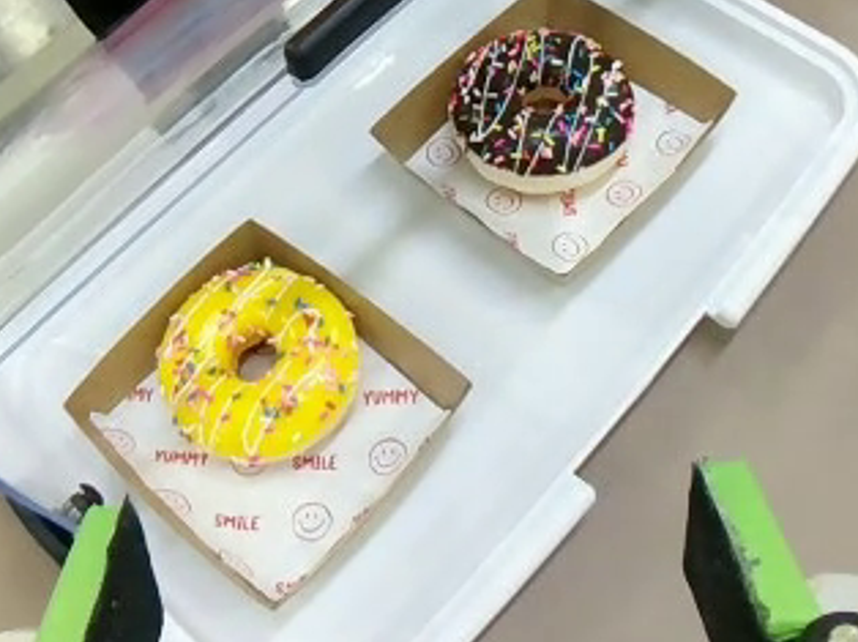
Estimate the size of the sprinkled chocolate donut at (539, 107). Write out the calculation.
True span ≈ 9.2 cm
Edges: (449, 110), (632, 110)
Span in the image = 632 − 449 = 183 px
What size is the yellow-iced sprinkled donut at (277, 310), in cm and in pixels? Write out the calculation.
True span ≈ 8.9 cm
Edges: (216, 451), (303, 278)
Span in the image = √((303 − 216)² + (451 − 278)²) = 194 px
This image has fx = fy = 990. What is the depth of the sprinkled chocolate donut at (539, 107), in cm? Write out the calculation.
Distance from the camera = focal length × true span ÷ span in the image = 990 × 9.2 ÷ 183 = 49.8 cm
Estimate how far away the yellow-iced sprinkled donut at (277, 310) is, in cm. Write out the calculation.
Distance from the camera = focal length × true span ÷ span in the image = 990 × 8.9 ÷ 194 = 45.4 cm
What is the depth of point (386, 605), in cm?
40.0
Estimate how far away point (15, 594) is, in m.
0.429
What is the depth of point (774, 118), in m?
0.505
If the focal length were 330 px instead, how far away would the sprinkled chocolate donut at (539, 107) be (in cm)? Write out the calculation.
Distance from the camera = focal length × true span ÷ span in the image = 330 × 9.2 ÷ 183 = 16.6 cm
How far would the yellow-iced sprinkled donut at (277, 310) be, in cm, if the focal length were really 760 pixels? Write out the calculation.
Distance from the camera = focal length × true span ÷ span in the image = 760 × 8.9 ÷ 194 = 34.9 cm
